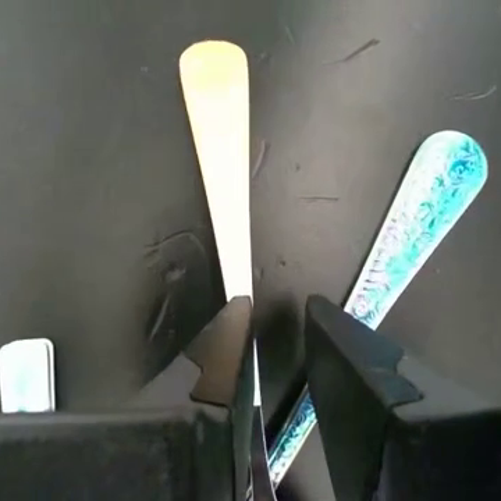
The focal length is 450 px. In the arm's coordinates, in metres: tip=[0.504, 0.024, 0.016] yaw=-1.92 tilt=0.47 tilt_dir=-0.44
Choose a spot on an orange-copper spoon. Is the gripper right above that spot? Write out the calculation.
Orange-copper spoon: pixel (217, 155)
Spot straight below the gripper: (268, 323)
Offset right in the picture ~ -0.014 m
Offset up in the picture ~ 0.044 m
Picture right, in the arm's axes = (cos(yaw), sin(yaw)) = (cos(-1.92), sin(-1.92)) = (-0.342, -0.940)
Picture up, in the arm's axes = (-sin(yaw), cos(yaw)) = (0.940, -0.342)
Move = offset right * picture right + offset up * picture up = -0.014 * (-0.342, -0.940) + 0.044 * (0.940, -0.342) = (0.046, -0.002) m
Target = tip + move = (0.504, 0.024) + (0.046, -0.002) = (0.550, 0.022) m
Distance to move = sqrt(0.046**2 + (-0.002)**2) = 0.046 m
Lined up (within 0.02 m)? 0.046 >= 0.02, so no
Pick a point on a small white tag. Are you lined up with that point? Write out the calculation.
Small white tag: pixel (24, 376)
Spot straight below the gripper: (268, 323)
Offset right in the picture ~ -0.061 m
Offset up in the picture ~ -0.013 m
Picture right, in the arm's axes = (cos(yaw), sin(yaw)) = (cos(-1.92), sin(-1.92)) = (-0.342, -0.940)
Picture up, in the arm's axes = (-sin(yaw), cos(yaw)) = (0.940, -0.342)
Move = offset right * picture right + offset up * picture up = -0.061 * (-0.342, -0.940) + (-0.013) * (0.940, -0.342) = (0.009, 0.062) m
Target = tip + move = (0.504, 0.024) + (0.009, 0.062) = (0.513, 0.086) m
Distance to move = sqrt(0.009**2 + 0.062**2) = 0.063 m
Lined up (within 0.02 m)? 0.063 >= 0.02, so no
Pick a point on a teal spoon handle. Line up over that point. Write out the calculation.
Teal spoon handle: pixel (418, 209)
Spot straight below the gripper: (268, 323)
Offset right in the picture ~ 0.040 m
Offset up in the picture ~ 0.031 m
Picture right, in the arm's axes = (cos(yaw), sin(yaw)) = (cos(-1.92), sin(-1.92)) = (-0.342, -0.940)
Picture up, in the arm's axes = (-sin(yaw), cos(yaw)) = (0.940, -0.342)
Move = offset right * picture right + offset up * picture up = 0.040 * (-0.342, -0.940) + 0.031 * (0.940, -0.342) = (0.015, -0.048) m
Target = tip + move = (0.504, 0.024) + (0.015, -0.048) = (0.519, -0.024) m
Distance to move = sqrt(0.015**2 + (-0.048)**2) = 0.050 m
Lined up before the move (within 0.02 m)? 0.050 >= 0.02, so no
